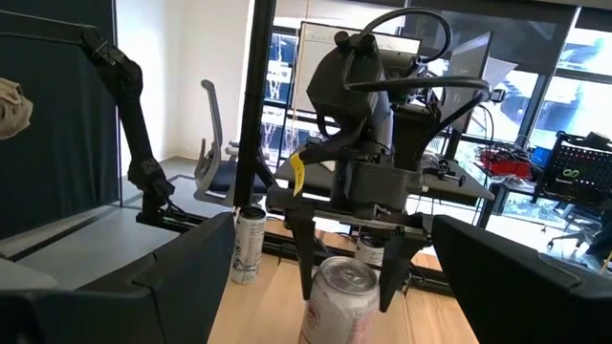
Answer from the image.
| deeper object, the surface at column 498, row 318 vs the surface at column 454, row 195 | surface at column 454, row 195 |
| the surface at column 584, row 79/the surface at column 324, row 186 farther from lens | surface at column 584, row 79 |
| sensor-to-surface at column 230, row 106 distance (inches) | 129.9 |
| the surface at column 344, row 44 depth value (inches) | 10.4 |
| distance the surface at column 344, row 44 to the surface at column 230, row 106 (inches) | 126.7 |
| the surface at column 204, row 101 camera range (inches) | 131.7 |
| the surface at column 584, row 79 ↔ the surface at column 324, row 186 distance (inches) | 131.5 |
